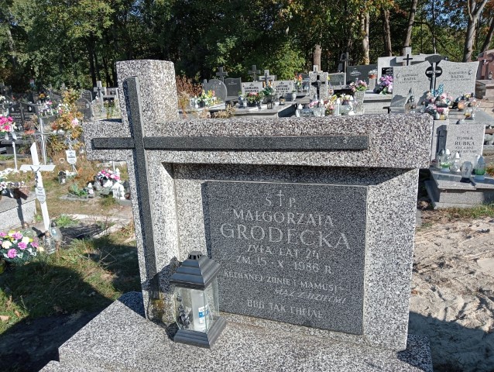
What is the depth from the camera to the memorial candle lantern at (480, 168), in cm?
373.3
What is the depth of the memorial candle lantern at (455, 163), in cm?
443.4
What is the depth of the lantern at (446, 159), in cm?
409.3
